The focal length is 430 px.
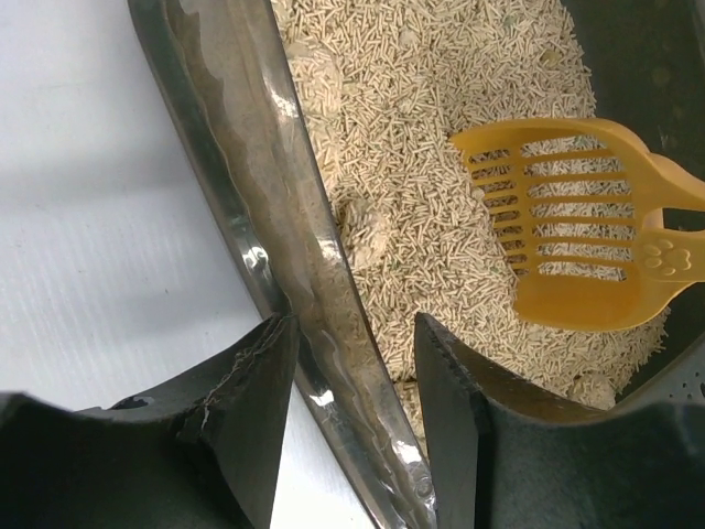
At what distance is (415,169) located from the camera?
0.760 feet

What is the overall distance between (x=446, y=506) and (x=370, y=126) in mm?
181

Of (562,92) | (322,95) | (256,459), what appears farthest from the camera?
(562,92)

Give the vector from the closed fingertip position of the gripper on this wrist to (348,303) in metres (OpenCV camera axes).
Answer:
(-0.001, -0.007, -0.007)

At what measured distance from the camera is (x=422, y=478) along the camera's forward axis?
0.162 meters

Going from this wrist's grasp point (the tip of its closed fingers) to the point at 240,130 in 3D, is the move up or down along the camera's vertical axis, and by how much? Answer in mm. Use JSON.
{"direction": "up", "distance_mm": 62}

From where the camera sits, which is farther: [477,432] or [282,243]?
[282,243]

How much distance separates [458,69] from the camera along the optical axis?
0.234 meters

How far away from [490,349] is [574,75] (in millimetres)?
175

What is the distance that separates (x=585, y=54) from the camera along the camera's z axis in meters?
0.263

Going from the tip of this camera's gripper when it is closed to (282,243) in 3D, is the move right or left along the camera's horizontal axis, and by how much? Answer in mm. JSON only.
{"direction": "left", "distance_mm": 24}

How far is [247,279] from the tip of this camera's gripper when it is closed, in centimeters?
4.3

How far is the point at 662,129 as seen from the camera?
24.7cm

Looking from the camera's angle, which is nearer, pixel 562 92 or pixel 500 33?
pixel 500 33

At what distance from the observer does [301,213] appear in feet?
0.436

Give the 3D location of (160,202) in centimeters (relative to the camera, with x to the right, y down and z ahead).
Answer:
(-9.1, -3.1, 20.3)

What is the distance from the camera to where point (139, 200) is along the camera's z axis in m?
0.200

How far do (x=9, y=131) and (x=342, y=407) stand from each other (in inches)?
7.16

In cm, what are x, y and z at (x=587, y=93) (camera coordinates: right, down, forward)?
(14.7, -11.0, 26.8)

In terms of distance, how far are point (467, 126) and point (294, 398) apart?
0.176 meters

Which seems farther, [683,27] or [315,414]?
[683,27]

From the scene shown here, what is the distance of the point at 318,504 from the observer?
0.240m

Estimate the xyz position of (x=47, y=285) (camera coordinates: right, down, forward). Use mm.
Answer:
(-137, 8, 191)

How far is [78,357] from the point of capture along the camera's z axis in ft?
0.647

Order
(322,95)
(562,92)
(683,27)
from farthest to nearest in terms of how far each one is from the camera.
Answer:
1. (562,92)
2. (683,27)
3. (322,95)

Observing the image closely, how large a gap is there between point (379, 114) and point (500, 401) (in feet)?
0.598

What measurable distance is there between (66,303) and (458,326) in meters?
0.194
